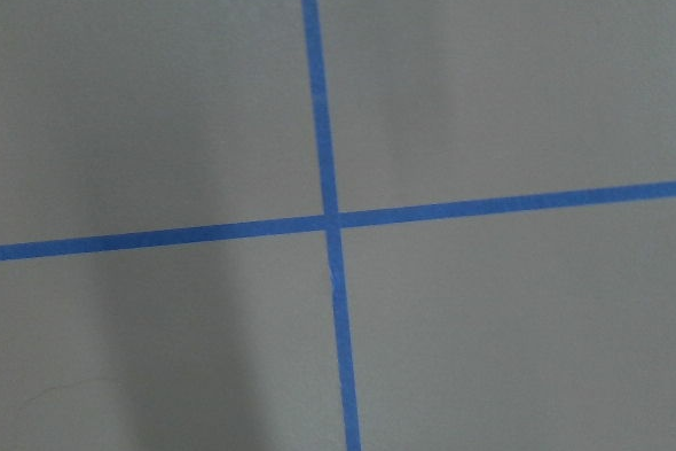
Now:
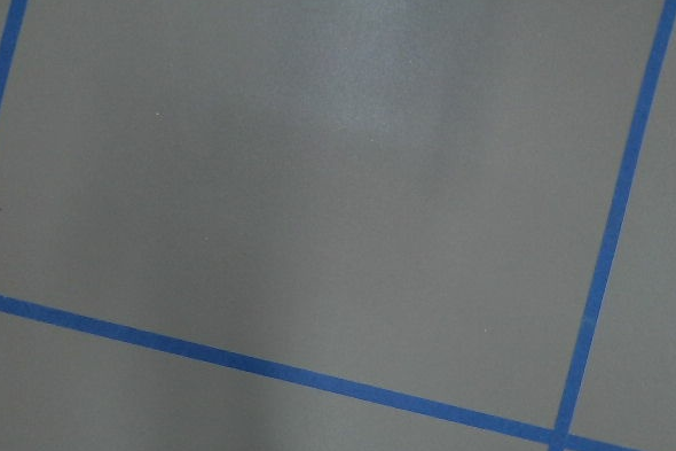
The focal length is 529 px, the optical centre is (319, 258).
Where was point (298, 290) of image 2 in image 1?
[36, 168]
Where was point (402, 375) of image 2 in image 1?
[163, 213]
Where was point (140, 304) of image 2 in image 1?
out of view
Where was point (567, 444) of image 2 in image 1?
[341, 223]
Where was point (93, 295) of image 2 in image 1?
out of view
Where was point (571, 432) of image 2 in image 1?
[340, 210]
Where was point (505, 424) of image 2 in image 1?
[276, 225]
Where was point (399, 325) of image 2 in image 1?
[141, 167]
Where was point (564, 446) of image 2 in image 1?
[339, 226]
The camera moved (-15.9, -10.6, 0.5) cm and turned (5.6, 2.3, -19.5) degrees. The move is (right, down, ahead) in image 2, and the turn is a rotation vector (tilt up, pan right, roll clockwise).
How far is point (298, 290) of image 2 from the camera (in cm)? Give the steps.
Match in image 1: (36, 168)
Lens distortion: small
With the camera's turn undone = (36, 168) rotated by (-5.6, -2.3, 19.5) degrees = (53, 126)
Disparity in x = 53 - 298 = -245 px
Pixels from centre = 53 - 319 = -266 px
Depth = (focal length * move right - pixels from centre * move ahead) / disparity = (529 * (-15.9) - (-266) * 0.5) / (-245) = (-8411.1 - (-133)) / (-245) = -8278.1 / (-245) = 33.8 cm
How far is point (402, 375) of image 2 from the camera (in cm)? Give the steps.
Match in image 1: (163, 213)
Lens distortion: small
With the camera's turn undone = (163, 213) rotated by (-5.6, -2.3, 19.5) degrees = (157, 210)
Disparity in x = 157 - 402 = -245 px
Pixels from centre = 157 - 319 = -162 px
Depth = (focal length * move right - pixels from centre * move ahead) / disparity = (529 * (-15.9) - (-162) * 0.5) / (-245) = (-8411.1 - (-81)) / (-245) = -8330.1 / (-245) = 34.0 cm
